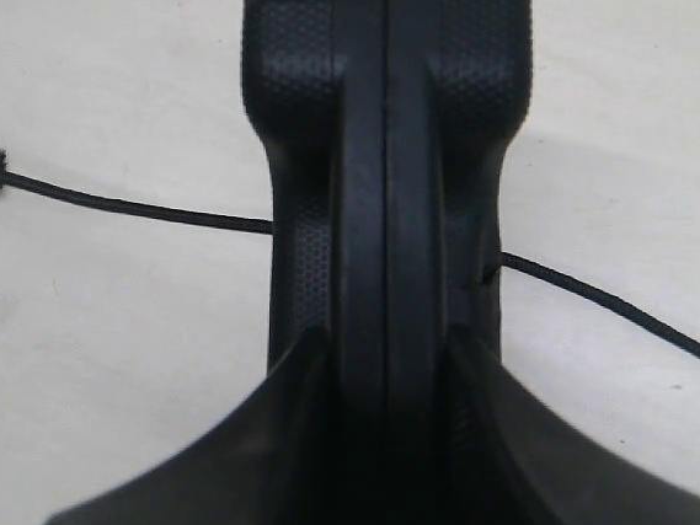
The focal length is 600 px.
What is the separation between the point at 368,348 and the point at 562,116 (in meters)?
0.258

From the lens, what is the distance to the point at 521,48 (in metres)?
0.113

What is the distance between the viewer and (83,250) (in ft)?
1.171

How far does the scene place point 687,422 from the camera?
28.5 cm

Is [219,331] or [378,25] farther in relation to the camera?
[219,331]

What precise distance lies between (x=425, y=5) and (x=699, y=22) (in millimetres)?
276

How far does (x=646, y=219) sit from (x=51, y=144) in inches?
13.42

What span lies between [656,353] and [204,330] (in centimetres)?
23.0

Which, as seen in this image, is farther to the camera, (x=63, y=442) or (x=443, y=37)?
(x=63, y=442)

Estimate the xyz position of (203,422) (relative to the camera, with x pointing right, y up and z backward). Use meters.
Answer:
(-0.077, -0.084, -0.329)

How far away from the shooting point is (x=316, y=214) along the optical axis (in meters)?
0.137

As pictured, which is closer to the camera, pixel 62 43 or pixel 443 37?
pixel 443 37

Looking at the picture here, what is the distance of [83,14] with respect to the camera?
383 mm

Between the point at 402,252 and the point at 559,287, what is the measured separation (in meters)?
0.222

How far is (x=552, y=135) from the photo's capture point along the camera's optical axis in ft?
1.042

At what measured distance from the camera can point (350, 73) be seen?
0.363ft

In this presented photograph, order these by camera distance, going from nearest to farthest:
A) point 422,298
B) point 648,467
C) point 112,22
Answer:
point 422,298 < point 648,467 < point 112,22

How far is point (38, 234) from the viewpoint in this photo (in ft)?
1.193

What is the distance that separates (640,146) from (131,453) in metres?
0.311

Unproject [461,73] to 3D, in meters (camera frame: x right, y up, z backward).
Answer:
(0.021, 0.035, -0.110)

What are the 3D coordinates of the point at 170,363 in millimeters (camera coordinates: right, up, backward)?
(-97, -55, -337)

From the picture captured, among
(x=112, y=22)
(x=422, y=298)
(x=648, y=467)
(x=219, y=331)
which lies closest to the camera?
(x=422, y=298)

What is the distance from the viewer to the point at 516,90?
0.113 m
